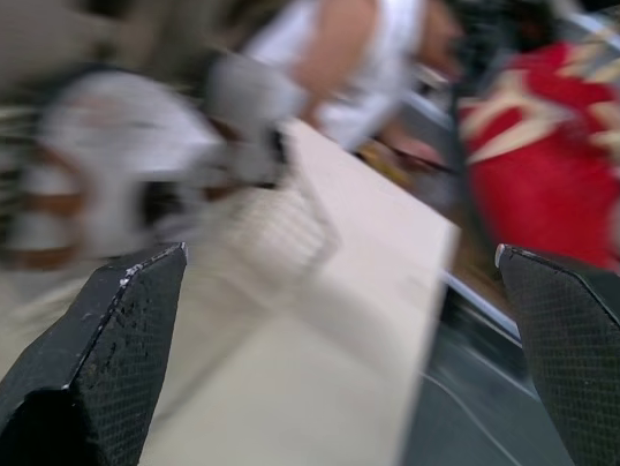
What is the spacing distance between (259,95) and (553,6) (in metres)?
0.172

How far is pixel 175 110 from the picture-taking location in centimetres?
21.3

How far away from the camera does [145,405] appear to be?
77 millimetres

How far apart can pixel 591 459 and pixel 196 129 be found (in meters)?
0.195

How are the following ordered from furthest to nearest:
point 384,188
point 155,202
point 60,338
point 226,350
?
point 384,188, point 226,350, point 155,202, point 60,338

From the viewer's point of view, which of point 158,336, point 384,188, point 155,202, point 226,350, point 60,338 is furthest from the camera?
point 384,188

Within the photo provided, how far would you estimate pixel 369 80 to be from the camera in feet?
3.423

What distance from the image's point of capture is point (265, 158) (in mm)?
307

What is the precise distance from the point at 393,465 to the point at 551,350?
349 millimetres

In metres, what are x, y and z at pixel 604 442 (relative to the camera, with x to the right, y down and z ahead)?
(0.044, 0.031, 0.068)

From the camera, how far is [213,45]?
0.293 m

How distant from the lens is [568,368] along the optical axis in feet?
0.257

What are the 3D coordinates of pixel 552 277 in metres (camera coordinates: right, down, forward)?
(0.044, 0.008, 0.083)

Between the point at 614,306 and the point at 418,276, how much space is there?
58.5 centimetres

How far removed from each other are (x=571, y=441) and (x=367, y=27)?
1006 mm

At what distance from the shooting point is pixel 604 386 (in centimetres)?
6.8

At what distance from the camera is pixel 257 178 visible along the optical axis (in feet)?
1.032

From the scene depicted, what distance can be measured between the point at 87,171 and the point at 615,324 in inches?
7.79

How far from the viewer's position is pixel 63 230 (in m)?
0.205

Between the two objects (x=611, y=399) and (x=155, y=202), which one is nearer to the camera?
(x=611, y=399)

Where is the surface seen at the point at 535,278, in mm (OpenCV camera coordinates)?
(45, 9, 90)

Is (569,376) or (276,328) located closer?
(569,376)

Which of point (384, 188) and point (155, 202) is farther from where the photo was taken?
point (384, 188)
